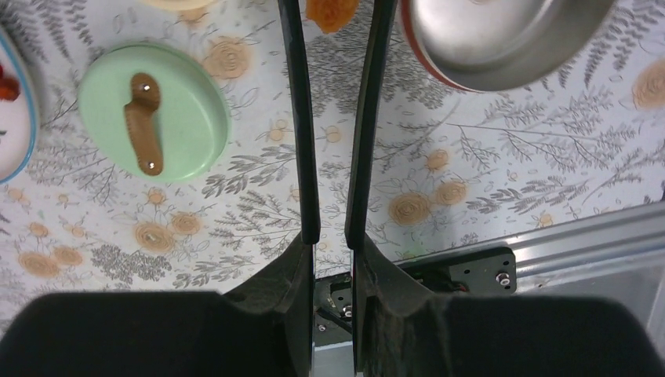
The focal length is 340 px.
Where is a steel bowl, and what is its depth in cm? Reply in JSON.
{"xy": [502, 31], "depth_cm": 23.5}
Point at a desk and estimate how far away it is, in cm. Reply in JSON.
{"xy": [259, 196], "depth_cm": 31.8}
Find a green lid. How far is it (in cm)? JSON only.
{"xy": [153, 114], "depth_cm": 24.5}
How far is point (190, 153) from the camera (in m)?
0.267
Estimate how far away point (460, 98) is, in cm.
26.4
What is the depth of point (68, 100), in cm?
26.6
